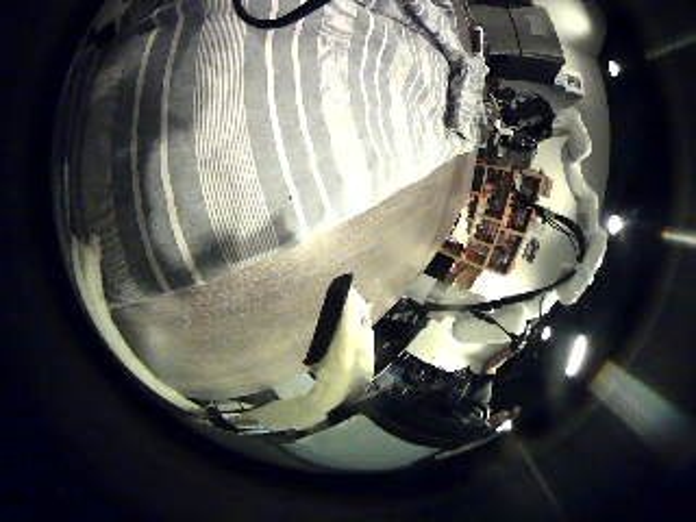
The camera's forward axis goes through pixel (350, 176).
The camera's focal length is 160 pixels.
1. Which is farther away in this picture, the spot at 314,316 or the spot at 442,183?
The spot at 442,183
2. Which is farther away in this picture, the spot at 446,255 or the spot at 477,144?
The spot at 446,255
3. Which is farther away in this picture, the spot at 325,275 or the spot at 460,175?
The spot at 460,175
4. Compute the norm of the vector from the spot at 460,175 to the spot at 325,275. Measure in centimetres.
Approximately 47.1 cm
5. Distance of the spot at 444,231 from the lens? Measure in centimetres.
Approximately 43.8 cm
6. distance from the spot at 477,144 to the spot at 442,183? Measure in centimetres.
Approximately 18.9 cm
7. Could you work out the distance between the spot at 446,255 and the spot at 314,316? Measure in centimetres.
Approximately 288.2 cm
